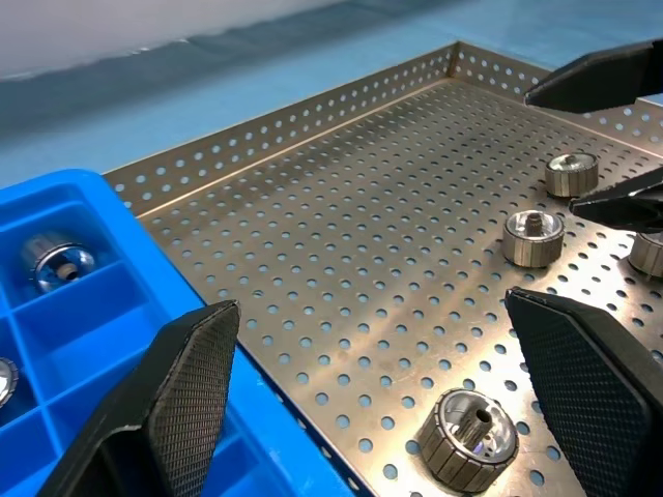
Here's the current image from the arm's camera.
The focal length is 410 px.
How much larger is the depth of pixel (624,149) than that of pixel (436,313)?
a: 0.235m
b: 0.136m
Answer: b: 0.136m
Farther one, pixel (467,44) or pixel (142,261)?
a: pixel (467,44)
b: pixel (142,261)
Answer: a: pixel (467,44)
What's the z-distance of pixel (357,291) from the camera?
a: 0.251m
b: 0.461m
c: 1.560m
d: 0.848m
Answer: a: 0.251m
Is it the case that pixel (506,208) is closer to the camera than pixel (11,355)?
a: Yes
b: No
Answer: b: No
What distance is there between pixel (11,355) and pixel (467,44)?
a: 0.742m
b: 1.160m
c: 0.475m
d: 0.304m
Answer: c: 0.475m
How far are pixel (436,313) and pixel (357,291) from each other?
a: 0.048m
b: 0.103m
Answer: a: 0.048m
